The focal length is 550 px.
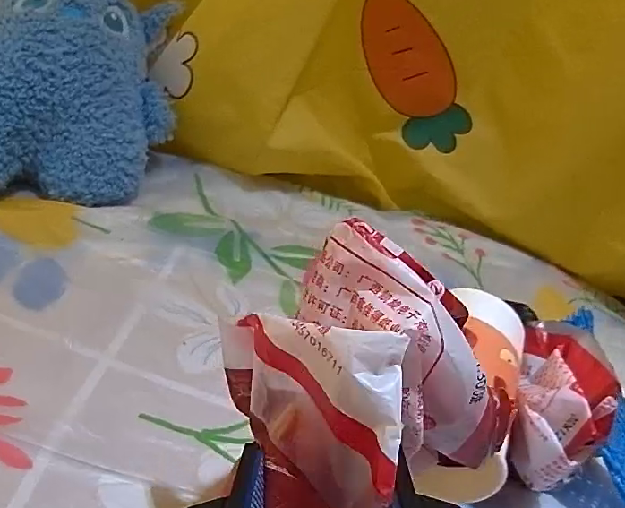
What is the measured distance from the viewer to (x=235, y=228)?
0.388m

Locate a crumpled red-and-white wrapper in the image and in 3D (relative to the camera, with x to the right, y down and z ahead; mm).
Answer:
[330, 384], at (3, 24, 98)

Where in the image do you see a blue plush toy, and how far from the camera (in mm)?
(53,89), 324 mm

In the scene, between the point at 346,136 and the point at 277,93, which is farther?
the point at 346,136

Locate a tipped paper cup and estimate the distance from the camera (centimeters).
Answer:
(487, 326), 22.4 centimeters

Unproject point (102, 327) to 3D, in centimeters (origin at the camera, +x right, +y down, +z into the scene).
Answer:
(-10.6, 3.5, 26.0)

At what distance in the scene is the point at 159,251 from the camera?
33.5 cm

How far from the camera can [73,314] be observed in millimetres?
261

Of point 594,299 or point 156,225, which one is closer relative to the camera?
point 156,225

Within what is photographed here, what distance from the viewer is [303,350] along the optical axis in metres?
0.100

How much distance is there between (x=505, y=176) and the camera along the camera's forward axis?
19.77 inches

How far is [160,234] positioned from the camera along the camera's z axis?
35.1cm

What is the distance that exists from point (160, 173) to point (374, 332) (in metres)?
0.359

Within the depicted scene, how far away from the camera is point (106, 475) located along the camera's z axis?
0.613 feet

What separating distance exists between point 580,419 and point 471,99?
14.30 inches

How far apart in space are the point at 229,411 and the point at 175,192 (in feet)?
0.707

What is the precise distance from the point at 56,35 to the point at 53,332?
0.216m

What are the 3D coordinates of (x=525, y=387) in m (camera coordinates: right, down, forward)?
(0.097, 0.059, 0.229)

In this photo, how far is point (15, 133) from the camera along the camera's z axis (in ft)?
1.043

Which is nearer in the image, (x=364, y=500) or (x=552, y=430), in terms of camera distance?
(x=364, y=500)
